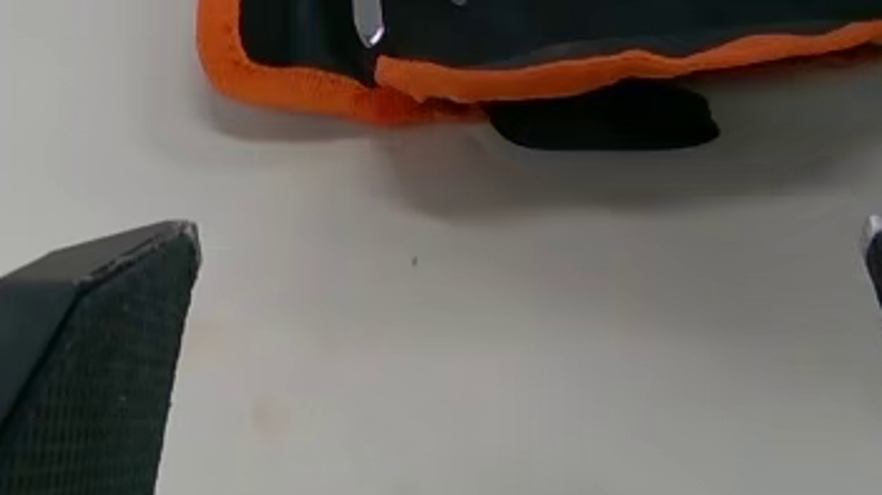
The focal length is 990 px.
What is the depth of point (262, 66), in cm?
20.2
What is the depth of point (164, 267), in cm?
9.1
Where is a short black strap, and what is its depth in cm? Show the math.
Pixel: (601, 116)
Edges: (488, 115), (712, 115)
Span in pixels = 712 - 488 = 224 px
Physical span ≈ 4.4 cm
Distance = focal length * physical span / span in pixels = 990 * 4.4 / 224 = 19.4 cm
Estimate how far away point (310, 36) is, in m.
0.212
